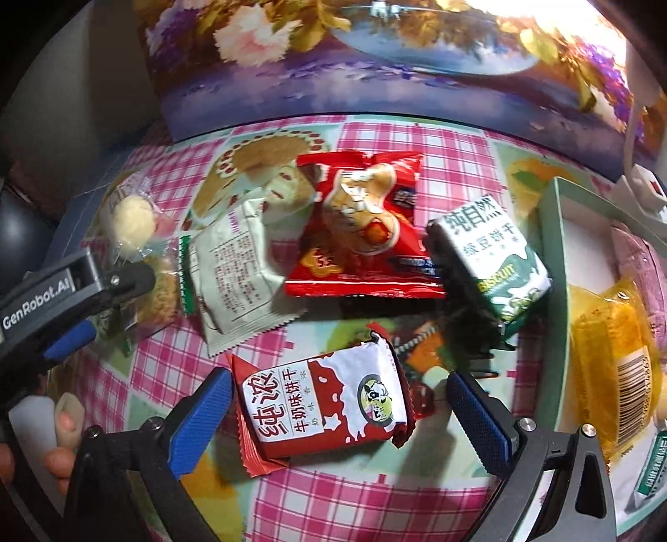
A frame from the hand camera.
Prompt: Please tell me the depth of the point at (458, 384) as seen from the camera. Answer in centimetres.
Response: 9.3 cm

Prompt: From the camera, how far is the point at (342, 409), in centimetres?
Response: 9.3 cm

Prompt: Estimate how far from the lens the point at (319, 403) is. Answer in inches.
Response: 3.7 in

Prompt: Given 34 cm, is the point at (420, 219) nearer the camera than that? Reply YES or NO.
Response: YES

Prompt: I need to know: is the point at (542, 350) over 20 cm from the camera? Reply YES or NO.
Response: NO

